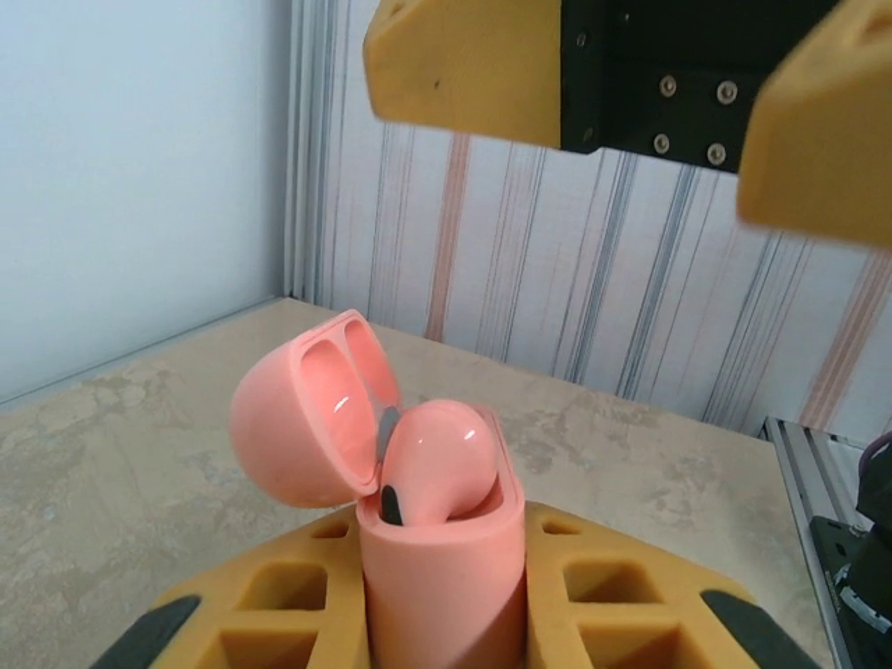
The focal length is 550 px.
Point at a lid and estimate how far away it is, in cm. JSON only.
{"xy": [311, 403], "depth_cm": 7.0}
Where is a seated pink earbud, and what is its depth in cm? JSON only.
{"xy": [438, 470], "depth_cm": 6.7}
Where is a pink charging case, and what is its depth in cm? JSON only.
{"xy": [443, 584], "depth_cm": 6.0}
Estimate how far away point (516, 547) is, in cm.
6.3
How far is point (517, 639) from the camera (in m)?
0.064
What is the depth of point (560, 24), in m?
0.136
